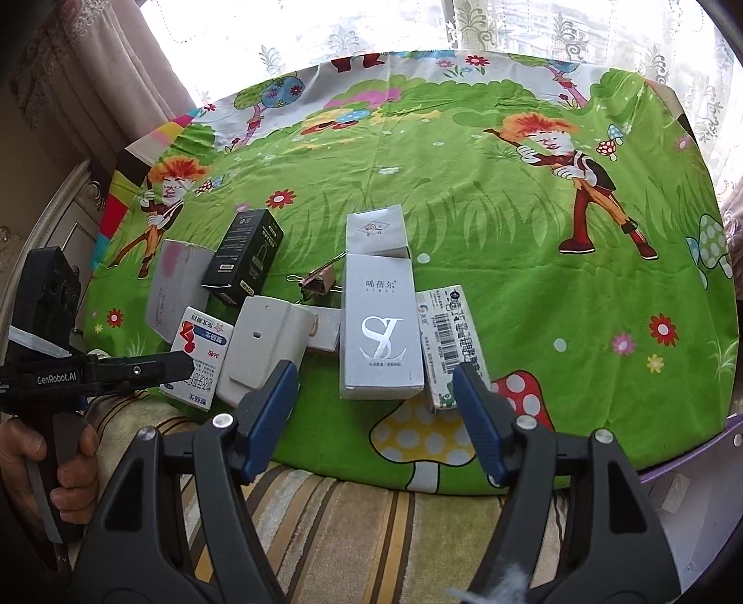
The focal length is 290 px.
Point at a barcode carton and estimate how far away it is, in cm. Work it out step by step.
Pixel: (452, 347)
Opposite edges: (422, 352), (479, 343)
Span in the image = sqrt((479 - 422)^2 + (352 - 343)^2) = 58 px
Physical span: about 3.3 cm
Depth = focal length * physical span / span in the image = 290 * 3.3 / 58 = 16.5 cm
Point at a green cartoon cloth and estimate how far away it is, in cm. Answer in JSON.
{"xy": [463, 194], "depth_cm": 24.9}
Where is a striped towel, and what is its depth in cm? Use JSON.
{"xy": [348, 520], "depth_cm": 11.2}
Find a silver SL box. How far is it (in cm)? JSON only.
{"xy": [381, 330], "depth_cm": 15.4}
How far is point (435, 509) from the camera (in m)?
0.12
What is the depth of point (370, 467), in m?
0.15
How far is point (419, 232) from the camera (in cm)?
23.4
